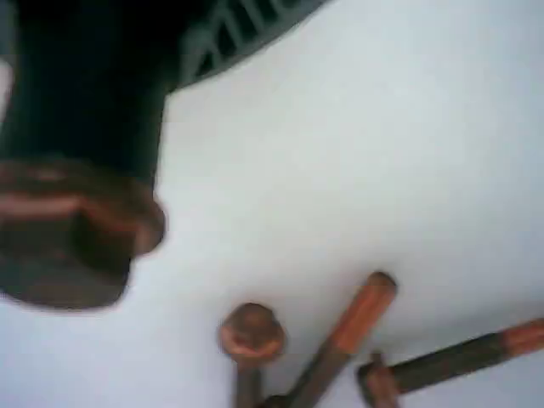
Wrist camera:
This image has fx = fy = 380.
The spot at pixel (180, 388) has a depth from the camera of 0.183 m.
